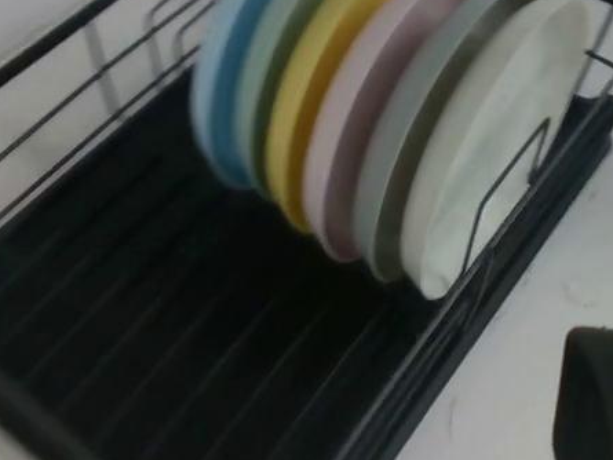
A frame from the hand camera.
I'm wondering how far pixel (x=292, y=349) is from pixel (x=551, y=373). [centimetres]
Around 14.7 cm, point to point.
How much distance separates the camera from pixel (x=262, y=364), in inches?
Estimated at 18.9 in.
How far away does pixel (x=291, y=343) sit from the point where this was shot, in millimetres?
483 mm or so.
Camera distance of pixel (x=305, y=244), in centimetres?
51.8 cm, roughly.
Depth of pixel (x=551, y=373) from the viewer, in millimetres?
It's roughly 474 mm from the lens.
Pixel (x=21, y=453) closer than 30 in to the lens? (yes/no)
Yes.
